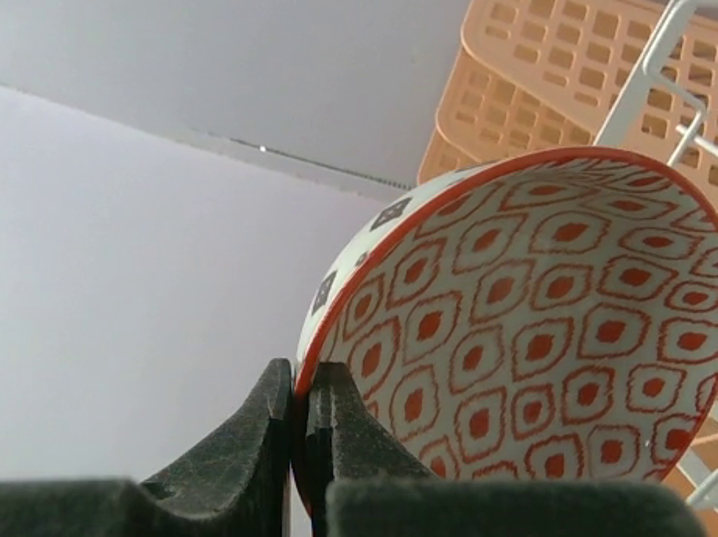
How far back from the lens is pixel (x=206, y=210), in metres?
0.686 m

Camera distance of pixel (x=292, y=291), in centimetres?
65.1 cm

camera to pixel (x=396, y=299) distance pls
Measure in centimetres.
15.9 cm

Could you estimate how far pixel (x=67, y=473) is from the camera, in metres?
0.559 m

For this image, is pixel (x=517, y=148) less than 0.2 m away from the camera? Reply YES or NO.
NO

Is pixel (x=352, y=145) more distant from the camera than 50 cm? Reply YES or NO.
YES

